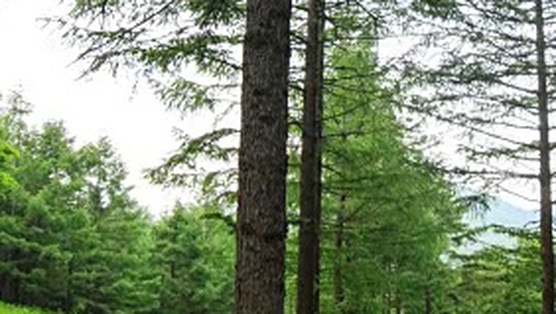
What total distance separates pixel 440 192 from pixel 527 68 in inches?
148

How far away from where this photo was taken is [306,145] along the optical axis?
1310cm

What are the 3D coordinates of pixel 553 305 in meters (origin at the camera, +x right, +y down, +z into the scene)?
(6.63, 3.57, 13.75)

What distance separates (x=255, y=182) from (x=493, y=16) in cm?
426

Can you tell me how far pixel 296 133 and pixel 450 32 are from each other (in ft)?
15.6

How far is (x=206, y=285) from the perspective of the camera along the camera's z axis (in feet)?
172

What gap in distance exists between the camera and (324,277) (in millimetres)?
20755

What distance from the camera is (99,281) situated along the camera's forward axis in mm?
45941

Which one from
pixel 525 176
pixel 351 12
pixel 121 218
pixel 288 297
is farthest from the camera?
pixel 121 218

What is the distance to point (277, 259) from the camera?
240 inches

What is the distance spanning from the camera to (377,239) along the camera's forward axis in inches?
685

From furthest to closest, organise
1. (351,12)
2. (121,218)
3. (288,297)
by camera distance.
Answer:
(121,218) → (288,297) → (351,12)

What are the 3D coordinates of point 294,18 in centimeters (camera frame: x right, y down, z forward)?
(41, -285, 1290)

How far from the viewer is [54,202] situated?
42019 mm

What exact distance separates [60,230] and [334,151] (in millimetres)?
32303

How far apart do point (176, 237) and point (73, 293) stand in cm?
977

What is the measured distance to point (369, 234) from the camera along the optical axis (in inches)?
698

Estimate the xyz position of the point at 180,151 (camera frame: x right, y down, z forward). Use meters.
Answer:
(-1.93, -0.11, 13.14)

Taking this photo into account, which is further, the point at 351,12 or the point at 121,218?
the point at 121,218

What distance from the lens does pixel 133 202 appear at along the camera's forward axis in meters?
56.5

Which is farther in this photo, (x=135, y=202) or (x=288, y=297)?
(x=135, y=202)

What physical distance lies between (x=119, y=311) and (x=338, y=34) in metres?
36.6

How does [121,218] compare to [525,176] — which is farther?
[121,218]
